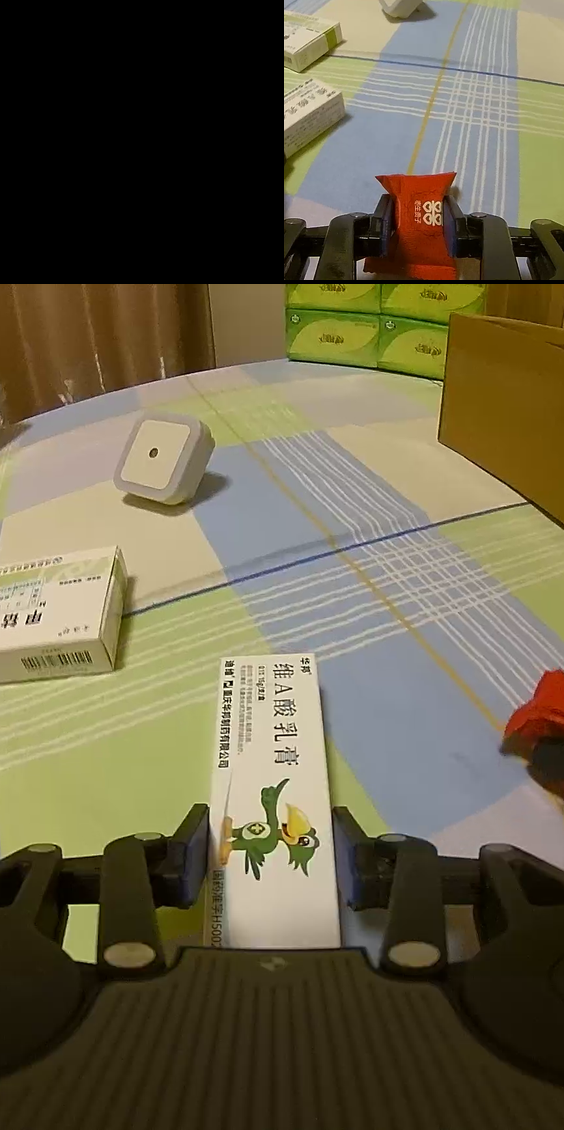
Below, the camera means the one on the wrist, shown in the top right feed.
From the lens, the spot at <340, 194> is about 0.188 m away.
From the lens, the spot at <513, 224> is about 0.173 m away.
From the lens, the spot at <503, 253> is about 0.072 m away.
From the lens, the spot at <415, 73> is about 0.281 m away.
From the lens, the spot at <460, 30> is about 0.342 m away.
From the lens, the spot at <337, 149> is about 0.216 m away.
